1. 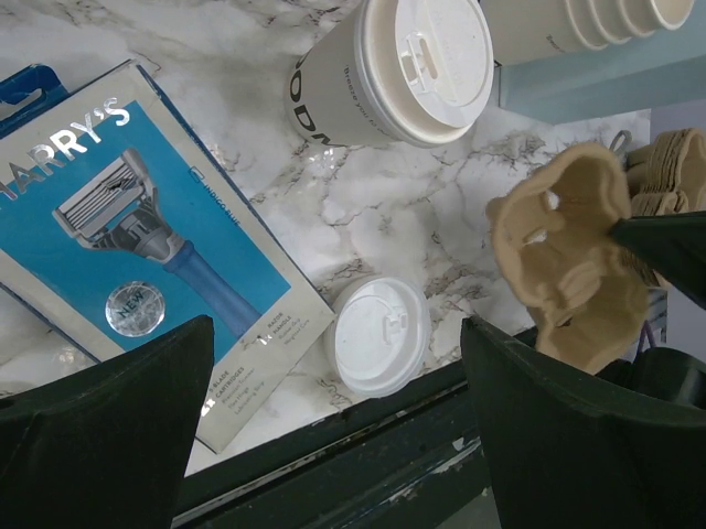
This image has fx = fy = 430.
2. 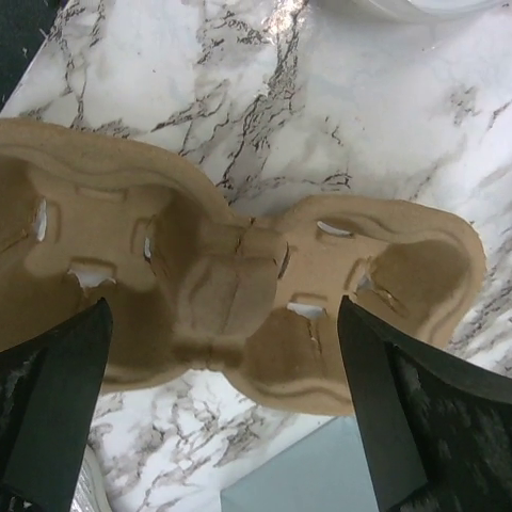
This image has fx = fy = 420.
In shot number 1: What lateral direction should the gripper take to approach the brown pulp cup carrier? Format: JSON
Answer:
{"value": "right"}
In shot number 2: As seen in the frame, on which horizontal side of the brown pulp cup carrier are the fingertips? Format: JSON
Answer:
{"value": "right"}
